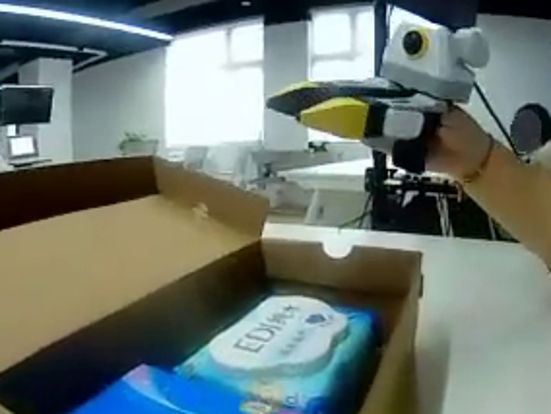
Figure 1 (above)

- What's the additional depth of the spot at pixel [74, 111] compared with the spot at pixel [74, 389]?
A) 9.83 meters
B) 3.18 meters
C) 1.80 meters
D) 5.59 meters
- D)
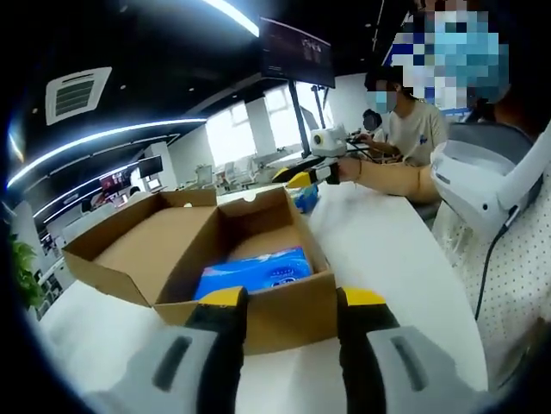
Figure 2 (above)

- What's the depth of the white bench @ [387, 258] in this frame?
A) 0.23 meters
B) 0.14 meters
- A)
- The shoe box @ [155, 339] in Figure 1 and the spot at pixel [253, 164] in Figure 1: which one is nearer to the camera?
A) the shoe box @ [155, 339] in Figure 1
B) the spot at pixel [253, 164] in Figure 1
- A)
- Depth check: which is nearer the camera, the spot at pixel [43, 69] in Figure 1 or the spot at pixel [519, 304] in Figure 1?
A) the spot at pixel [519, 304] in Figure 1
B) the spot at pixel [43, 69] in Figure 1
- A)
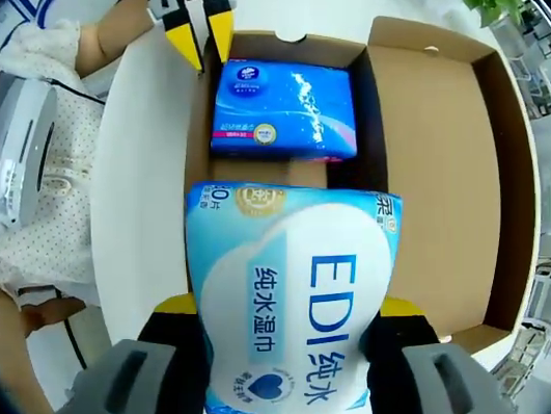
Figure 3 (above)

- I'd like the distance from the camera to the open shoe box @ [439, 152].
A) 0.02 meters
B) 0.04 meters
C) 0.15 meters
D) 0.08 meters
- C)
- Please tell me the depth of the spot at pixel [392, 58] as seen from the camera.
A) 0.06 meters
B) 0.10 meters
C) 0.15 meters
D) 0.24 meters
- C)
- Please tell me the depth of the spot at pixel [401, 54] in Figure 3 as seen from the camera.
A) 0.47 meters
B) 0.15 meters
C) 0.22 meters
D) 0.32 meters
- B)
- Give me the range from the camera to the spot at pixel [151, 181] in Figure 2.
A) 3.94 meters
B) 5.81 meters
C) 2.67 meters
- C)
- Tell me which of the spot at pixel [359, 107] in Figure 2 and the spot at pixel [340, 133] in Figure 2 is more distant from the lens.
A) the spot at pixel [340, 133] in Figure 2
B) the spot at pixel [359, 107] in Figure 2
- B)
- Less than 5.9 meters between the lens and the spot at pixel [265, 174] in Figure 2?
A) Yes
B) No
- A)
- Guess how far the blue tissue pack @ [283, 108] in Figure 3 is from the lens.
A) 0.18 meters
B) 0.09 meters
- A)
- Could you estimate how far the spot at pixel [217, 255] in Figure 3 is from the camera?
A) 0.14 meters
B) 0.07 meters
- B)
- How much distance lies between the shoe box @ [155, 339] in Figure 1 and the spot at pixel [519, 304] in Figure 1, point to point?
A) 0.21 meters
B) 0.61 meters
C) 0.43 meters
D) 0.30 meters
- C)
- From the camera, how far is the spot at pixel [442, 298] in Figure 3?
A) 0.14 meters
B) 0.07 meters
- A)
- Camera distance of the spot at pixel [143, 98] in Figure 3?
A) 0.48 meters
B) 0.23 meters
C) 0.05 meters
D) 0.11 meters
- B)
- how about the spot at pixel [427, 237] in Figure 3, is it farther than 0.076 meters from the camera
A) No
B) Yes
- B)
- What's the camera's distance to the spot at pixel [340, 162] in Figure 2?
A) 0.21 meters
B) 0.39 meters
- B)
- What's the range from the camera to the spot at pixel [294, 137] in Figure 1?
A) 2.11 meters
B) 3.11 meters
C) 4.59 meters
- C)
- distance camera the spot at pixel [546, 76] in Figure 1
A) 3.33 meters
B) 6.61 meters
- A)
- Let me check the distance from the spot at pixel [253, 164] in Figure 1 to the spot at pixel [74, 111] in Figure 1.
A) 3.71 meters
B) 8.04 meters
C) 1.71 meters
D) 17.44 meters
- A)
